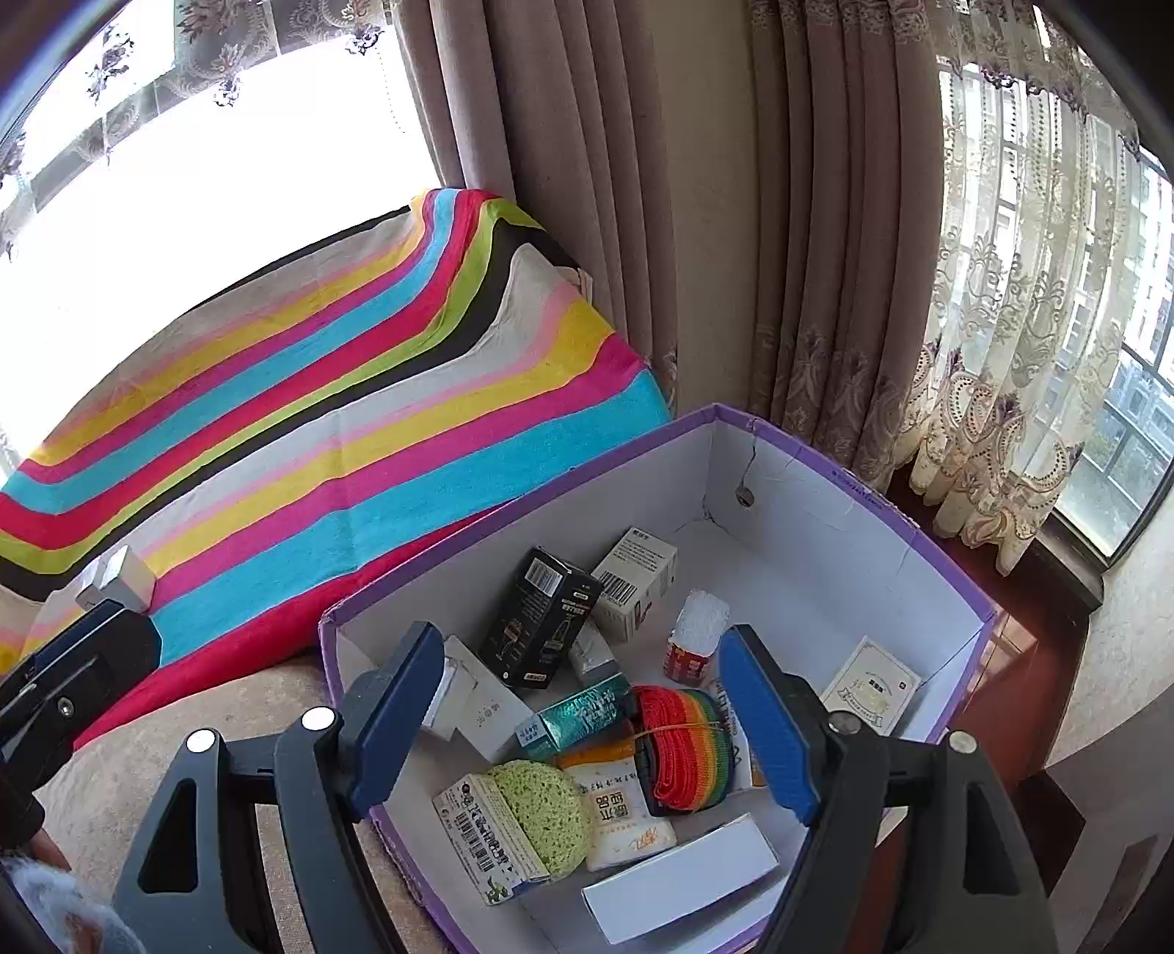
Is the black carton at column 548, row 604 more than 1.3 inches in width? Yes
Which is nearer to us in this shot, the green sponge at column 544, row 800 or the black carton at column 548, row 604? The green sponge is nearer.
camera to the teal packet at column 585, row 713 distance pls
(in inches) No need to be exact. Depth: 9 inches.
